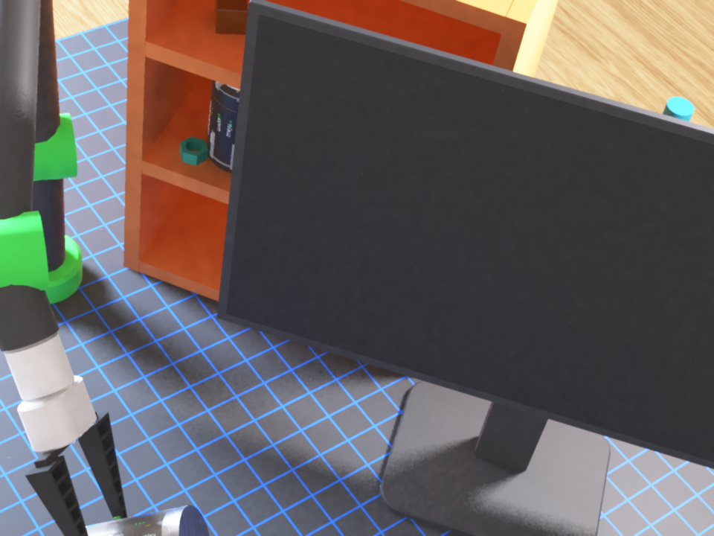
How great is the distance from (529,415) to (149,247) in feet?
1.531

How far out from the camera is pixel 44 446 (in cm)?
102.8

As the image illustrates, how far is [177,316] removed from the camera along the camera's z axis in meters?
1.434

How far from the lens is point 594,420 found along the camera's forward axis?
4.111ft

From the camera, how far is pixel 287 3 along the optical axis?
1.296 meters

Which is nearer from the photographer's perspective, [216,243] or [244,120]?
[244,120]

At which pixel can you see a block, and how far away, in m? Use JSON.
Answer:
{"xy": [230, 16], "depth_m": 1.236}

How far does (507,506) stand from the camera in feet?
4.336

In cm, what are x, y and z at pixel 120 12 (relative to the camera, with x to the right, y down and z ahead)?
(-56.3, -60.7, 314.9)

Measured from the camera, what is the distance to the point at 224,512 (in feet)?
4.208

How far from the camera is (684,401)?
1202 mm

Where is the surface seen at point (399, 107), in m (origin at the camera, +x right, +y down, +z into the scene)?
(0.034, -0.126, 1.046)

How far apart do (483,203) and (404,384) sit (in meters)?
0.372

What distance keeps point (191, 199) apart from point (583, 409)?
1.755 ft

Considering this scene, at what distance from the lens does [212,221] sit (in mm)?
1509

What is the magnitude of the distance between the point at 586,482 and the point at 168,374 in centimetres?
44.5

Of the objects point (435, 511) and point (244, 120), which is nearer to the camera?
point (244, 120)

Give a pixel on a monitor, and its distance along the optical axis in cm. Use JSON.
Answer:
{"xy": [477, 264], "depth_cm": 114.7}

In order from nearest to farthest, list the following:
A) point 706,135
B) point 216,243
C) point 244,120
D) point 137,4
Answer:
point 706,135
point 244,120
point 137,4
point 216,243
